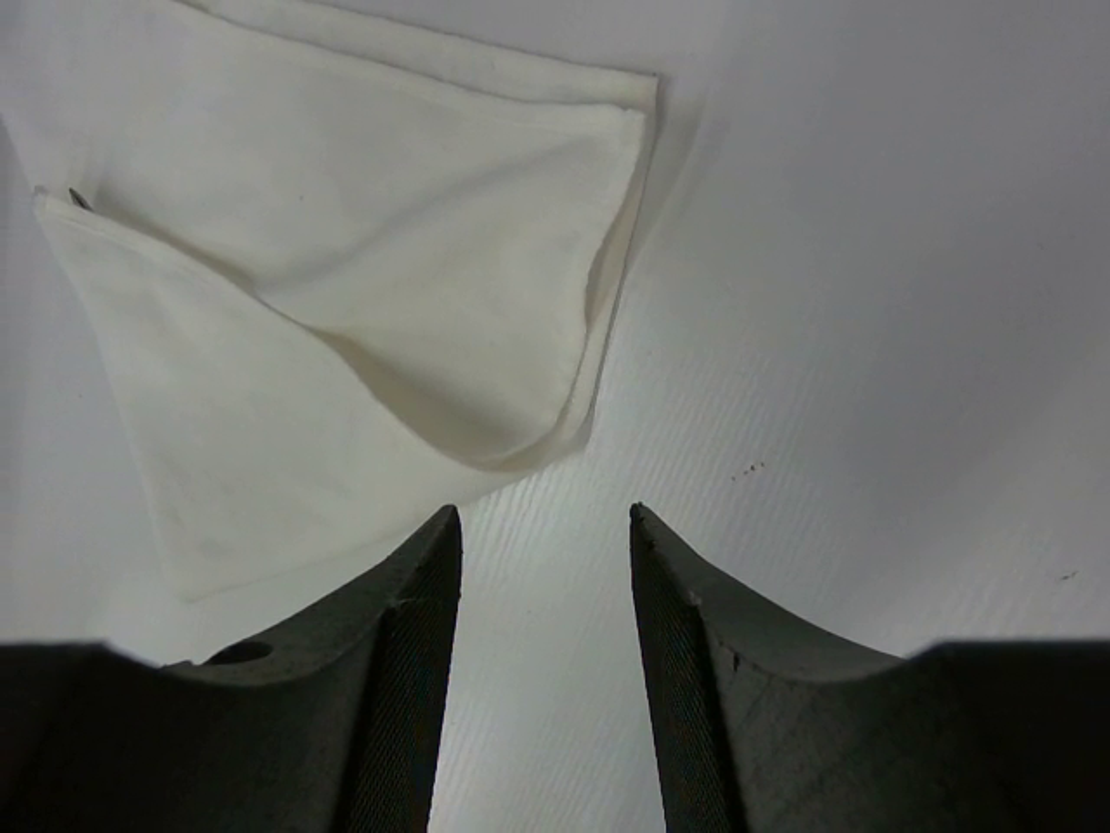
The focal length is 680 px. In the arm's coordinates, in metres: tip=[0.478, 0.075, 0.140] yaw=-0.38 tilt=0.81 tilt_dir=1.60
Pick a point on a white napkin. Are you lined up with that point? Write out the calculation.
White napkin: at (344, 259)
Going straight down, the gripper lands at: (671, 429)
Error right in the image ≈ -0.152 m
Error up in the image ≈ 0.071 m
Image right, in the arm's axes = (cos(yaw), sin(yaw)) = (cos(-0.38), sin(-0.38)) = (0.929, -0.371)
Image up, in the arm's axes = (-sin(yaw), cos(yaw)) = (0.371, 0.929)
Move = error right · image right + error up · image up = -0.152 · (0.929, -0.371) + 0.071 · (0.371, 0.929) = (-0.115, 0.122) m
Target = tip + move = (0.478, 0.075) + (-0.115, 0.122) = (0.363, 0.197) m
Distance to move = √((-0.115)² + 0.122²) = 0.168 m
Lined up (within 0.02 m)? 0.168 ≥ 0.02, so no
